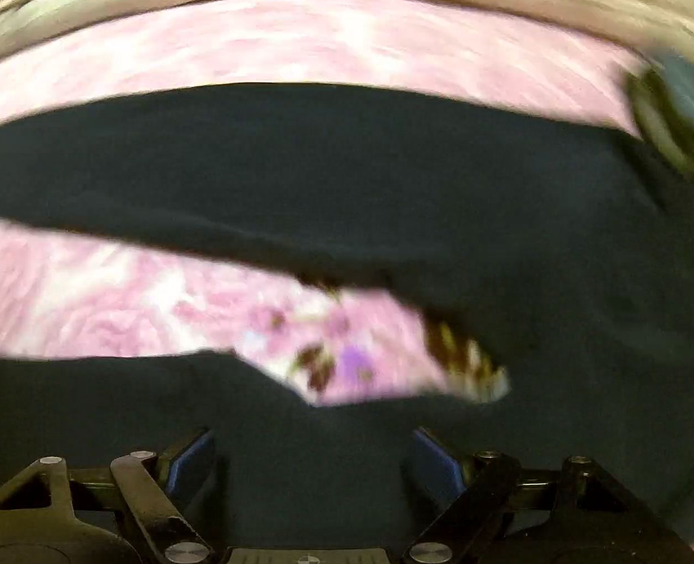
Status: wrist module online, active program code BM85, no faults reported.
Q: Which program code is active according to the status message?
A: The active program code is BM85.
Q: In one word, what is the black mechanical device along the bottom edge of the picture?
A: Gripper
Q: Distance between pixel (75,88) and the pink rose-patterned bedsheet at pixel (59,298) please
Use a full sentence.
A: A string stretched from pixel (75,88) to the pink rose-patterned bedsheet at pixel (59,298) would measure 26.5 cm.
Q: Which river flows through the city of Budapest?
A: The Danube
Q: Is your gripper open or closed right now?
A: Your gripper is open.
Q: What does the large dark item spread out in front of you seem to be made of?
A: Dark fabric
